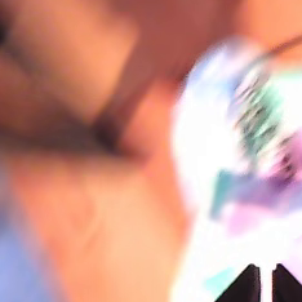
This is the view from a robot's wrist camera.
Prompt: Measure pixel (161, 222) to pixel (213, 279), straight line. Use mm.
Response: 84

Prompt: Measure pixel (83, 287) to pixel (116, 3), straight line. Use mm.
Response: 173

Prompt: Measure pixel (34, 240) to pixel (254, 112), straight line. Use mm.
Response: 194

